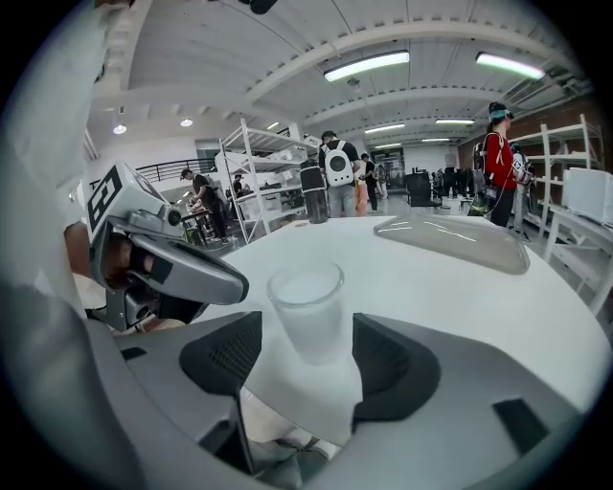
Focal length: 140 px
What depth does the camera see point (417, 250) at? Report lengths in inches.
Approximately 10.1 inches
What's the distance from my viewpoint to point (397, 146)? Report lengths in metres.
Approximately 4.765 metres
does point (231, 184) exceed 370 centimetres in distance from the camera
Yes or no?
No
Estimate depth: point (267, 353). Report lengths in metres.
Approximately 0.133 metres
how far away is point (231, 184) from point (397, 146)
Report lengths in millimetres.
Approximately 6437 millimetres
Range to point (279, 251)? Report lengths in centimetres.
Approximately 40.8 centimetres
